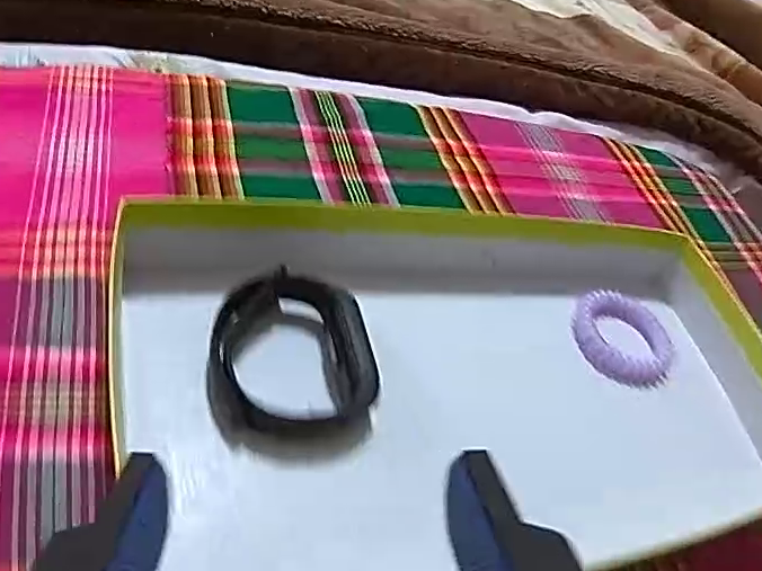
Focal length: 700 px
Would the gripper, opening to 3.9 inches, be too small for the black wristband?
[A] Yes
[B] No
[B]

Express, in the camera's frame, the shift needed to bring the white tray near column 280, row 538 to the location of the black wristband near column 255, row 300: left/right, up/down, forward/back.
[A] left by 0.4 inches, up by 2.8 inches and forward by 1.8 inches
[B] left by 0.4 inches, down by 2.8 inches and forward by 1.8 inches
[A]

